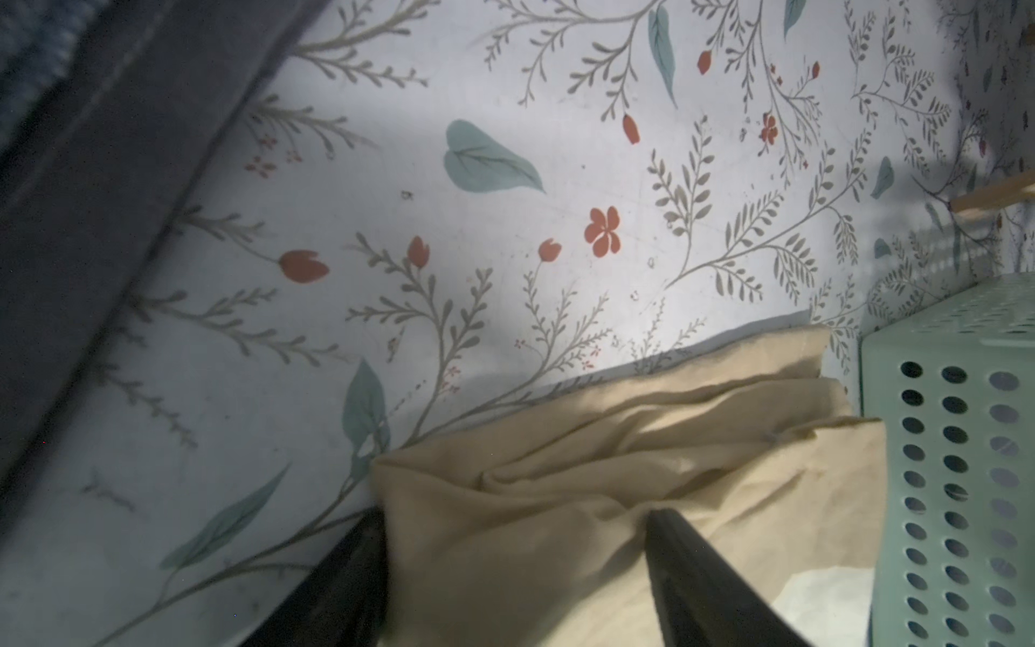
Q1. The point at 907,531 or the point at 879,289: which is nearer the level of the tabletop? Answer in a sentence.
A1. The one that's lower is the point at 879,289.

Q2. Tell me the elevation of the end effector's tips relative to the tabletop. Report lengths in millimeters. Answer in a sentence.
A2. The fingertips are 18 mm off the tabletop.

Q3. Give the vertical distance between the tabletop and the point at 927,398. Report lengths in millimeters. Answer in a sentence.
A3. The point at 927,398 is 29 mm above the tabletop.

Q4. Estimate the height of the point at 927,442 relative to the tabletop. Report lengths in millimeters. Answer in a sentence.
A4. Relative to the tabletop, the height of the point at 927,442 is 29 mm.

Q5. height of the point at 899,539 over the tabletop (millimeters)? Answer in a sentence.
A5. The point at 899,539 is 18 mm above the tabletop.

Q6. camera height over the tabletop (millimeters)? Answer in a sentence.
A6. The camera is 101 mm above the tabletop.

